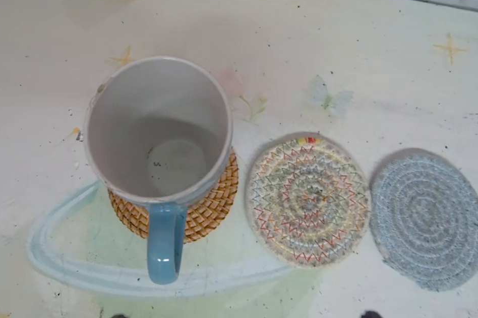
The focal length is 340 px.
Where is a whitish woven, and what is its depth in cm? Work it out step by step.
Location: (306, 197)
Endpoints: (307, 133), (307, 266)
Apparent size = 266 - 133 = 133 px
True size ≈ 10.6 cm
Depth = focal length × true size / apparent size = 340 × 10.6 / 133 = 27.1 cm
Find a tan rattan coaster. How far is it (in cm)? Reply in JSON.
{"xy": [211, 217], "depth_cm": 28.2}
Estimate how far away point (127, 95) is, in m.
0.214
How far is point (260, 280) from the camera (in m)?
0.275
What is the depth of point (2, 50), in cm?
31.7
